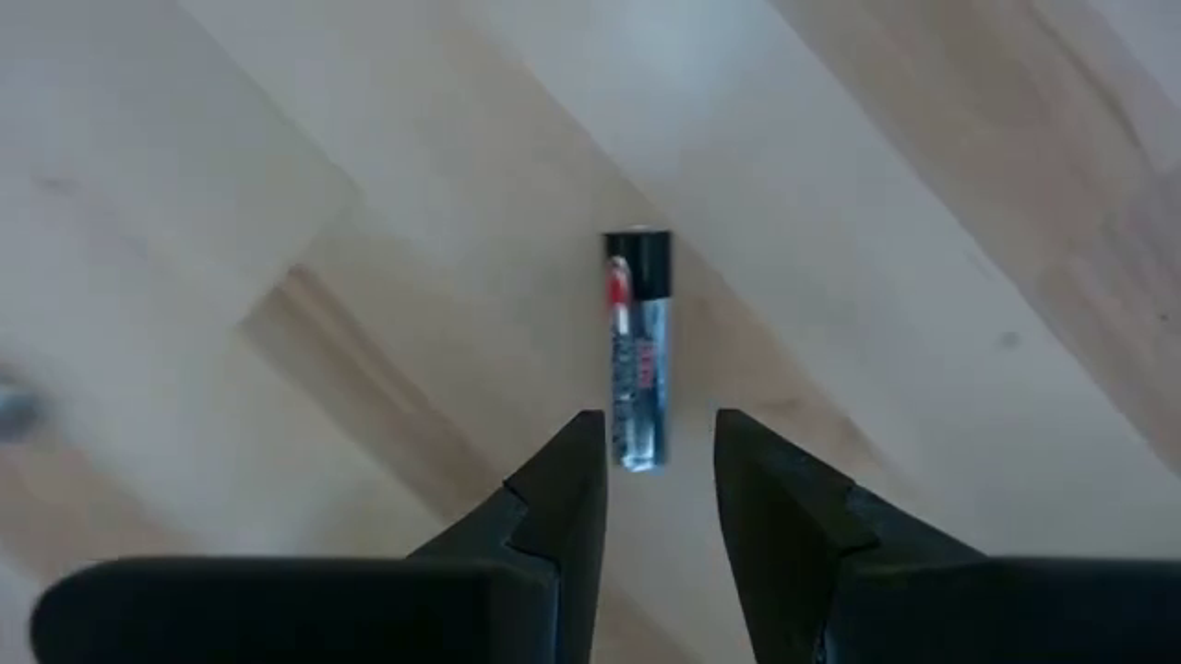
The true length of the battery at (637, 246), not its pixel size, is 5.1 centimeters.
The physical width of the battery at (637, 246) comes out to 1.2 centimeters.
Along the camera's viewing axis, the battery at (637, 246) is 11.9 centimeters out.
